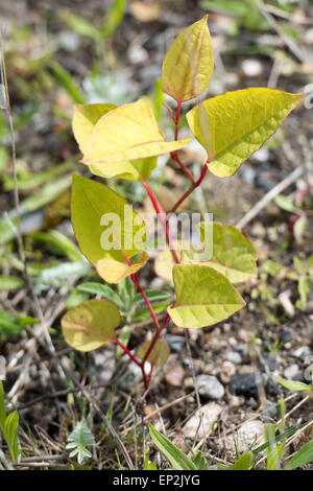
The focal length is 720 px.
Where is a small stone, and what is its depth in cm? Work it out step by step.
Location: (202, 421)
Edge pixels: (186, 437), (218, 404)
Size in pixels = sqrt((218 - 186)^2 + (437 - 404)^2) = 46 px
Real size: about 3.4 cm
Distance = focal length * real size / size in pixels = 720 * 3.4 / 46 = 53.2 cm
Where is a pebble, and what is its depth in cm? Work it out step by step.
Location: (245, 437)
Edge pixels: (227, 449), (262, 425)
Size in pixels = sqrt((262 - 227)^2 + (449 - 425)^2) = 42 px
Real size: about 3.0 cm
Distance = focal length * real size / size in pixels = 720 * 3.0 / 42 = 51.4 cm
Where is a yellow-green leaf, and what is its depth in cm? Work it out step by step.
Location: (238, 124)
Edge pixels: (203, 146), (302, 94)
Size in pixels = sqrt((302 - 203)^2 + (146 - 94)^2) = 112 px
Real size: about 6.8 cm
Distance = focal length * real size / size in pixels = 720 * 6.8 / 112 = 43.7 cm
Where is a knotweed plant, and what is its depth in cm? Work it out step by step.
Location: (130, 232)
Edge pixels: (127, 354), (206, 16)
Size in pixels = sqrt((206 - 127)^2 + (354 - 16)^2) = 347 px
Real size: about 22.3 cm
Distance = focal length * real size / size in pixels = 720 * 22.3 / 347 = 46.3 cm
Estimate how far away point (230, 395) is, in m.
0.558
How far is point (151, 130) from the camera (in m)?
0.449
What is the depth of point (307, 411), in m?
0.531
